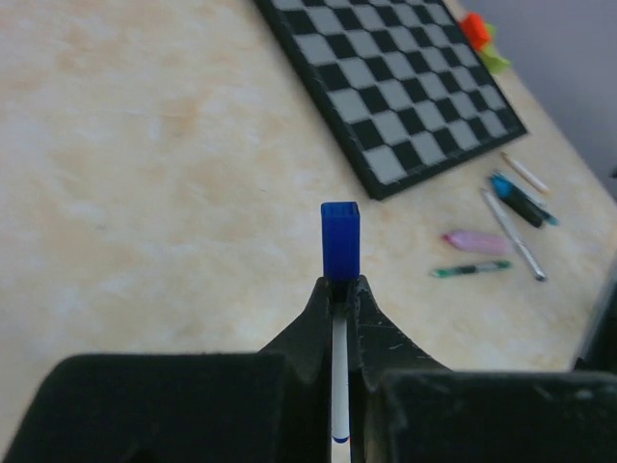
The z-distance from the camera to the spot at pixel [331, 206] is thirteen centimetres.
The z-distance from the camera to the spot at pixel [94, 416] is three centimetres.
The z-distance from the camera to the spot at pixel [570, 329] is forty-eight centimetres.
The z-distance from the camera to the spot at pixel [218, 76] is forty centimetres.
